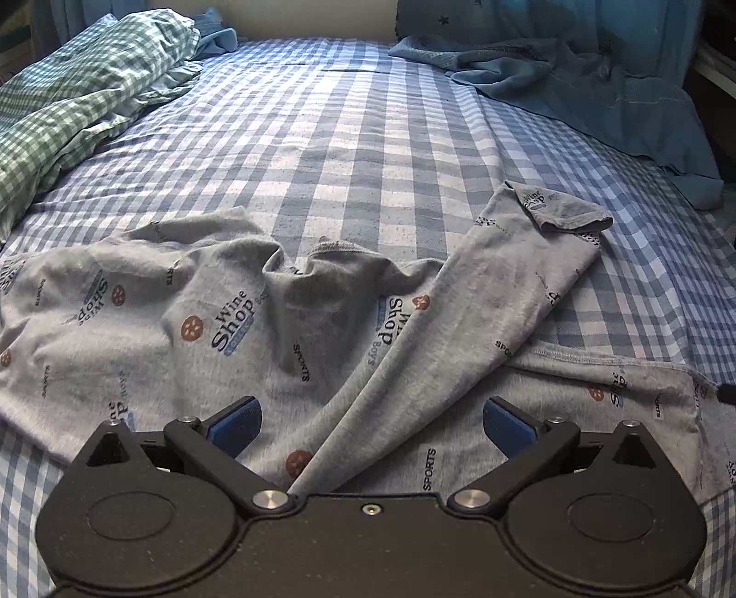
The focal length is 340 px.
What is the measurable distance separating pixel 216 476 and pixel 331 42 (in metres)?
1.053

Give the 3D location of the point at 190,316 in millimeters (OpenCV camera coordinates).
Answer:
(-117, -1, 200)

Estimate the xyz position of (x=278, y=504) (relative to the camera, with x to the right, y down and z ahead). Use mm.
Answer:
(-18, 36, 58)

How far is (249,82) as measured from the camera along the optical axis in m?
0.513

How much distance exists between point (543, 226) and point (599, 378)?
0.176m

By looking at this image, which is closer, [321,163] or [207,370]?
[207,370]

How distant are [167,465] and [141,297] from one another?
0.191m

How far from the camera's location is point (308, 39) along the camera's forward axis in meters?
0.743

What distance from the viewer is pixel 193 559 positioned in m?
0.040

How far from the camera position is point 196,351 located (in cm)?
19.0

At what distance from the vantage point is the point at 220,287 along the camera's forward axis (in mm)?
215

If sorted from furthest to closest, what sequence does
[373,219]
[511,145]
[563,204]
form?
[511,145] > [563,204] > [373,219]

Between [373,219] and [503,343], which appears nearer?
[503,343]

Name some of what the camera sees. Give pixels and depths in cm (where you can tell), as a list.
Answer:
- green checked blanket [83, 97]
- blue checked bed sheet [368, 138]: 39.8 cm
- grey printed pants [285, 331]: 21.0 cm
- blue cloth [598, 83]: 64.6 cm

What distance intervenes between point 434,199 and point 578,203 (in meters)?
0.179

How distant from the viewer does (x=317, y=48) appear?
681 millimetres

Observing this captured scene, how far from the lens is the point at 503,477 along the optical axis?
67 millimetres

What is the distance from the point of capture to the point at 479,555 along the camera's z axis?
0.147ft
